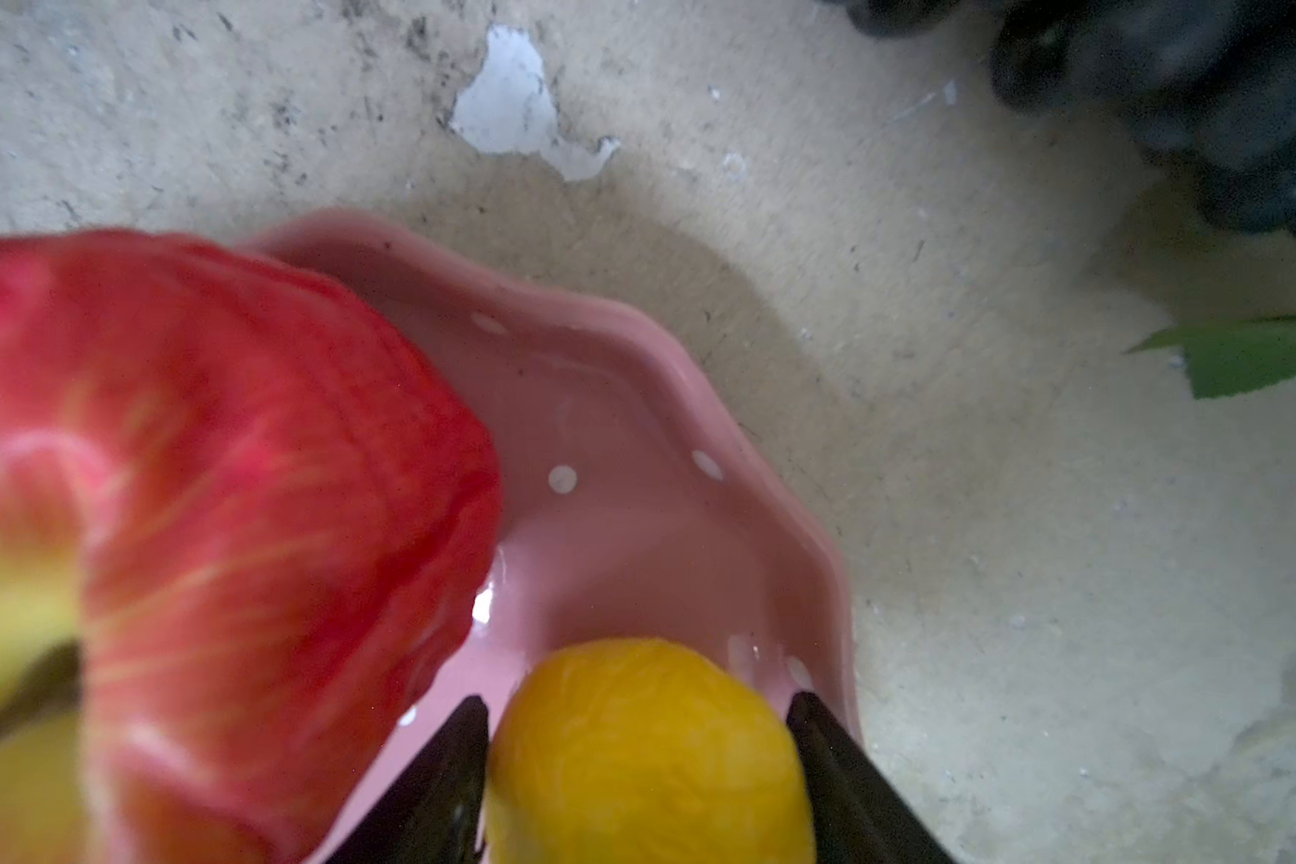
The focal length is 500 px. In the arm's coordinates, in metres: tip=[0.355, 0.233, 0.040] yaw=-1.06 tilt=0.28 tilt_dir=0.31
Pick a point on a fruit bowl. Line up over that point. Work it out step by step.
Fruit bowl: at (693, 399)
Where the gripper would land: (629, 640)
Gap right in the image ≈ 0.009 m
Gap up in the image ≈ 0.059 m
Image right, in the arm's axes = (cos(yaw), sin(yaw)) = (cos(-1.06), sin(-1.06)) = (0.489, -0.872)
Image up, in the arm's axes = (-sin(yaw), cos(yaw)) = (0.872, 0.489)
Move = gap right * image right + gap up * image up = 0.009 * (0.489, -0.872) + 0.059 * (0.872, 0.489) = (0.056, 0.021) m
Target = tip + move = (0.355, 0.233) + (0.056, 0.021) = (0.411, 0.254) m
Length of the move = sqrt(0.056^2 + 0.021^2) = 0.060 m
Already lined up (within 0.02 m)? 0.060 >= 0.02, so no
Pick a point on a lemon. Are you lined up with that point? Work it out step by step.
Lemon: at (650, 768)
Where the gripper would land: (629, 640)
Gap right in the image ≈ 0.000 m
Gap up in the image ≈ 0.015 m, ignoring height (the point only appears below the landing spot because of the viewpoint)
Image right, in the arm's axes = (cos(yaw), sin(yaw)) = (cos(-1.06), sin(-1.06)) = (0.489, -0.872)
Image up, in the arm's axes = (-sin(yaw), cos(yaw)) = (0.872, 0.489)
Move = gap right * image right + gap up * image up = 0.000 * (0.489, -0.872) + 0.015 * (0.872, 0.489) = (0.013, 0.007) m
Target = tip + move = (0.355, 0.233) + (0.013, 0.007) = (0.368, 0.240) m
Length of the move = sqrt(0.013^2 + 0.007^2) = 0.015 m
Lined up (within 0.02 m)? 0.015 < 0.02, so yes
